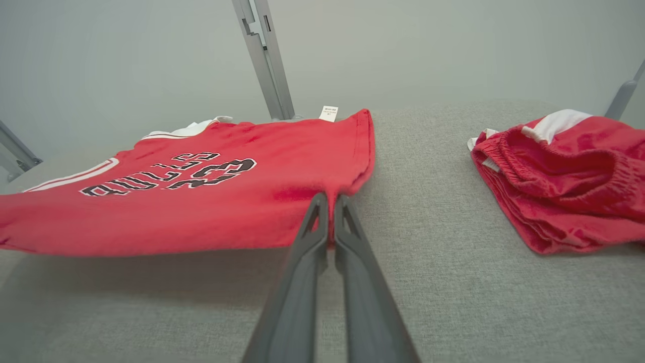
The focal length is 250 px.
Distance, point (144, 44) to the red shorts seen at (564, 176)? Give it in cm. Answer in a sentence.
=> Point (144, 44) and the red shorts seen at (564, 176) sit about 88.4 cm from each other.
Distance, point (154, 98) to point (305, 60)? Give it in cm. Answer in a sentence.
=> Point (154, 98) and point (305, 60) sit about 47.5 cm from each other.
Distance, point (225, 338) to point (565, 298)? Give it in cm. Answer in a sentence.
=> Point (225, 338) and point (565, 298) sit about 24.7 cm from each other.
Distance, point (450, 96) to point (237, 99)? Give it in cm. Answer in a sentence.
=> Point (450, 96) and point (237, 99) sit about 61.3 cm from each other.
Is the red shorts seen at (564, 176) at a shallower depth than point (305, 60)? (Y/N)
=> Y
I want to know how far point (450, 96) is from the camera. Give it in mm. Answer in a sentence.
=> Point (450, 96) lies at roughly 692 mm from the camera.
